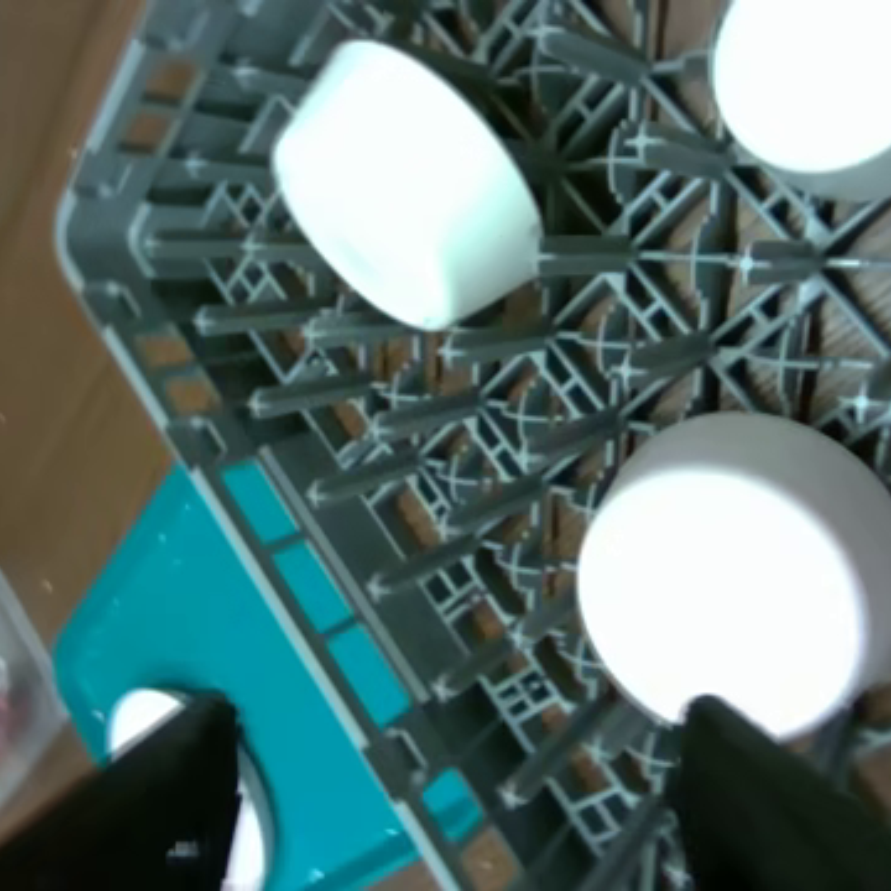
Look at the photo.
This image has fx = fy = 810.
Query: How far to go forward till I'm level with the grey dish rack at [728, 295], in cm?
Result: It's 25.0 centimeters.
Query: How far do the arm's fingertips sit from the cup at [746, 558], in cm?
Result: About 18.7 centimeters.
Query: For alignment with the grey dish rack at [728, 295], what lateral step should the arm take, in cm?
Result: Looks like 10.9 centimeters to the right.
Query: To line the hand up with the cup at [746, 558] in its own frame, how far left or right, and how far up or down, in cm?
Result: Move 9.2 centimeters to the right and 6.9 centimeters down.
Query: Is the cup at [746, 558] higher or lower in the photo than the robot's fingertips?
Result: The cup at [746, 558] is higher in the photo.
